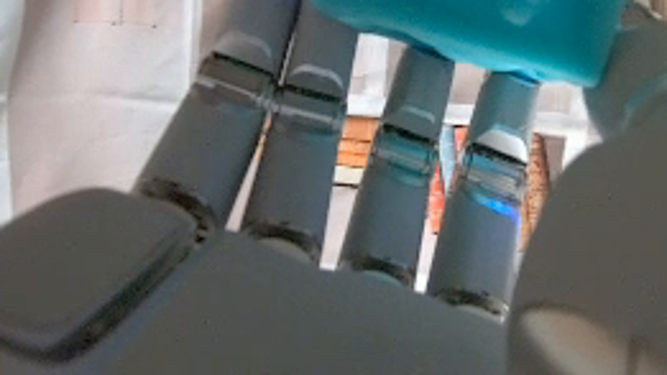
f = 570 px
From where the picture was taken, the point at x=6, y=47 is about fifty-seven centimetres away.
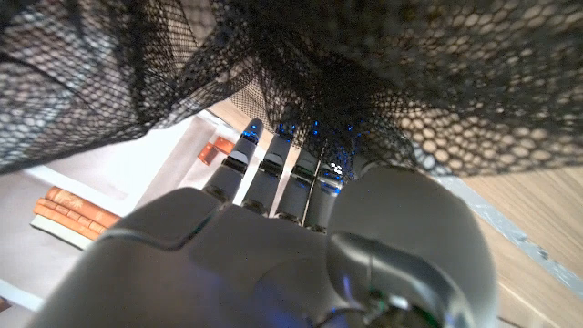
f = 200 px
From where the picture was taken, the point at x=66, y=189 is about thirty-two centimetres away.
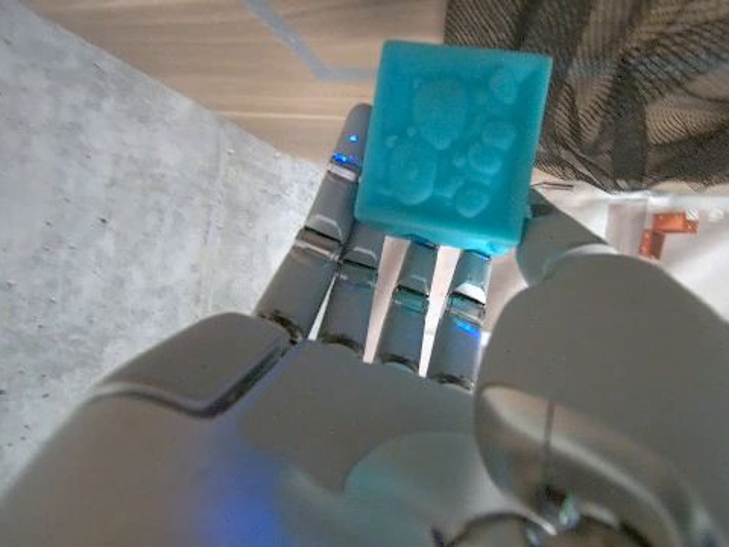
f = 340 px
From where the picture was taken, the point at x=84, y=218 is about thirty-nine centimetres away.
